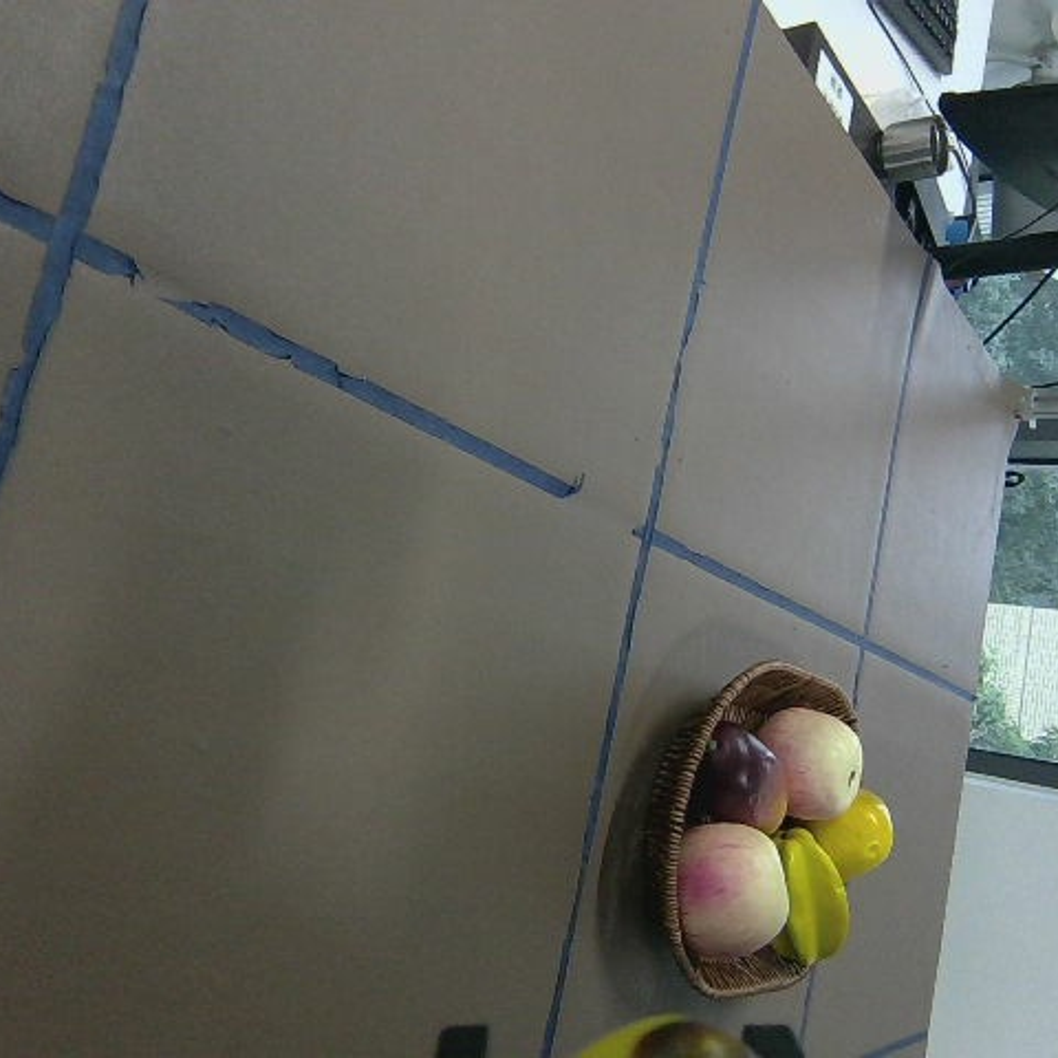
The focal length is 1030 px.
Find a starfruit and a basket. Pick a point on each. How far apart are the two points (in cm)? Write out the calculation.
Starfruit: at (818, 924), depth ≈ 73.2 cm
Basket: at (770, 688), depth ≈ 73.5 cm
Gap across the image ≈ 17.1 cm
Depth gap = 73.5 − 73.2 = 0.3 cm
Straight-line distance = √(gap across the image² + depth gap²) = √(17.1² + 0.3²) = 17.1 cm
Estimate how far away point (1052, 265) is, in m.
1.139
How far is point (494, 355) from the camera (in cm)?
52.9
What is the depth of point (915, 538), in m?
1.060
